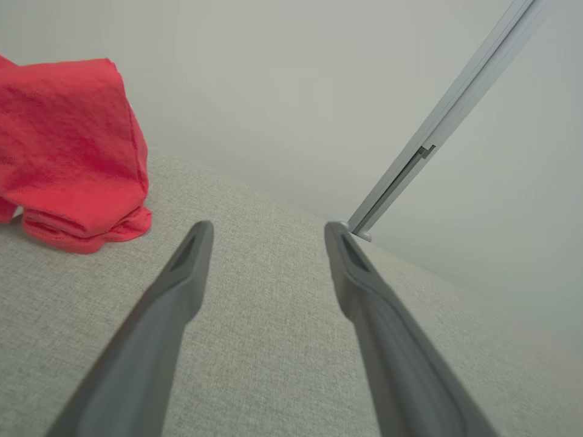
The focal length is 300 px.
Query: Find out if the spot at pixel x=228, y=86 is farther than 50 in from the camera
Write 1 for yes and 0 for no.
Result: 0
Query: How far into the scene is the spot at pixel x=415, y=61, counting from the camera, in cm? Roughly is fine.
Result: 59 cm.
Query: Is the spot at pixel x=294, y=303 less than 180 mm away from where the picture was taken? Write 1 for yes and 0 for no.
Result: 0
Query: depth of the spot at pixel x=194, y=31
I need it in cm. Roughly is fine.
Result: 59 cm.
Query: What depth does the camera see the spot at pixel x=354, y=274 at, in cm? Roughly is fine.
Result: 8 cm.
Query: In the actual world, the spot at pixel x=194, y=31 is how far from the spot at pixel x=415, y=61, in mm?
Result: 457 mm.
